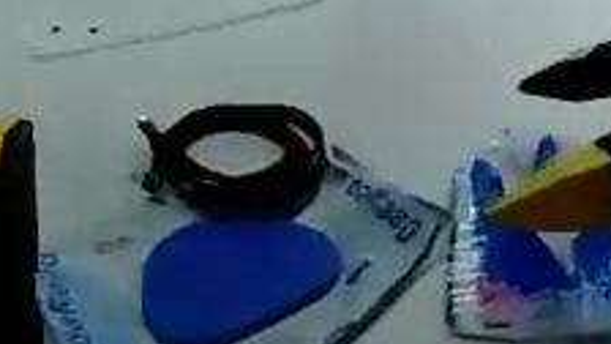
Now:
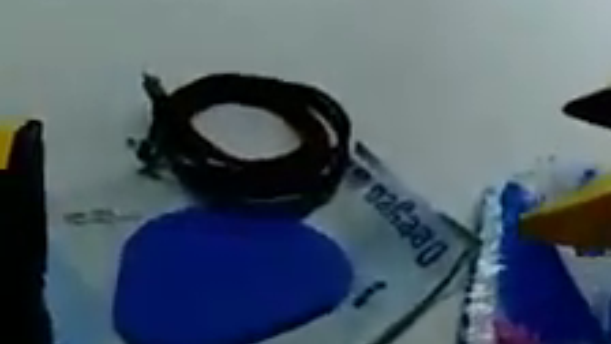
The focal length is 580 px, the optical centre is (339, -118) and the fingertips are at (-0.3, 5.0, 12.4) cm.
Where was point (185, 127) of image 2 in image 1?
[181, 157]
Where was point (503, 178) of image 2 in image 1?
[470, 157]
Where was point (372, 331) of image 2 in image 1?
[365, 303]
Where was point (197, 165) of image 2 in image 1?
[196, 187]
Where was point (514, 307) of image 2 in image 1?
[493, 268]
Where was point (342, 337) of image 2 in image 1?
[339, 311]
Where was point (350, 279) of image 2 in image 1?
[340, 263]
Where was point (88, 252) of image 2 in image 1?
[114, 271]
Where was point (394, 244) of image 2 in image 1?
[374, 227]
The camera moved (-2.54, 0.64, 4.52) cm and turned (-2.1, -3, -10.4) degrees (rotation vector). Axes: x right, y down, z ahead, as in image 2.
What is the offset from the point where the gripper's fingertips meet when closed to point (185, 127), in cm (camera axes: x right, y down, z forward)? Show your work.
In image 1: (181, 157)
Lens distortion: too large to triangulate
Estimated depth ≈ 27.1 cm
Right of the camera ≈ -7.9 cm
Down from the camera ≈ 12.5 cm
From the fingertips = (right, down, depth) - fingertips = (-7.9, 12.5, 27.1) - (-0.3, 5.0, 12.4) = (-7.6, 7.5, 14.7) cm
Between the fingers? no
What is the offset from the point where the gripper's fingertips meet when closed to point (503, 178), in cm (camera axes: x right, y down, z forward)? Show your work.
In image 1: (470, 157)
Lens distortion: too large to triangulate
Estimated depth ≈ 32.3 cm
Right of the camera ≈ 10.4 cm
Down from the camera ≈ 18.7 cm
From the fingertips = (right, down, depth) - fingertips = (10.4, 18.7, 32.3) - (-0.3, 5.0, 12.4) = (10.7, 13.7, 19.9) cm
Between the fingers? no
